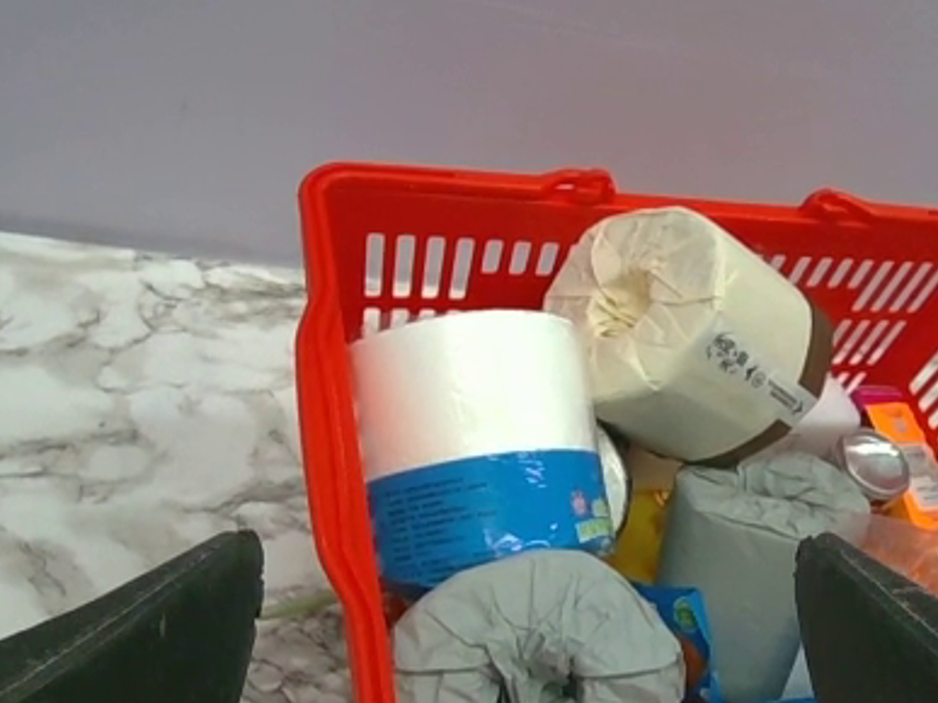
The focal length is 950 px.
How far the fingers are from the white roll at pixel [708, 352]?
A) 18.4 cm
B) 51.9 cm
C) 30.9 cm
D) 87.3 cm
C) 30.9 cm
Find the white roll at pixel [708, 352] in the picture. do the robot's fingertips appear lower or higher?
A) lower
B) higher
A) lower
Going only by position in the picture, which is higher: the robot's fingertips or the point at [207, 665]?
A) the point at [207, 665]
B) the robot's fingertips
B) the robot's fingertips
